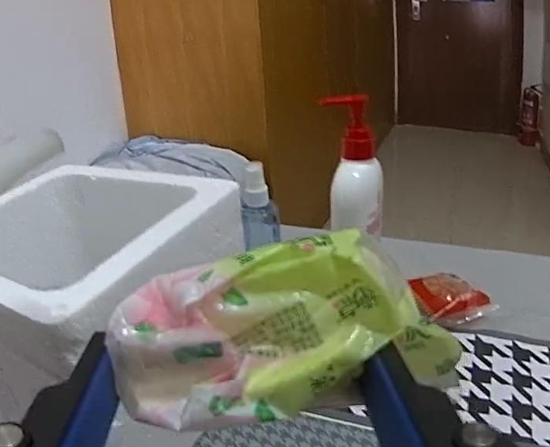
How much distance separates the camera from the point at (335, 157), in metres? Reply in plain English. I'd estimate 2.29 meters.
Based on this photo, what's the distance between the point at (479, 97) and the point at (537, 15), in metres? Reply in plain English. Looks like 0.82 meters.
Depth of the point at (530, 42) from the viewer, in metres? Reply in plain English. Estimated at 3.07 meters.
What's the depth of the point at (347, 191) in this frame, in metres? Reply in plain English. Depth: 0.38 meters.
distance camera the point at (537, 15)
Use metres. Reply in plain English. Estimated at 2.96 meters.
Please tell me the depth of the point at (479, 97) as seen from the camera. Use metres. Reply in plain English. Estimated at 3.43 meters.
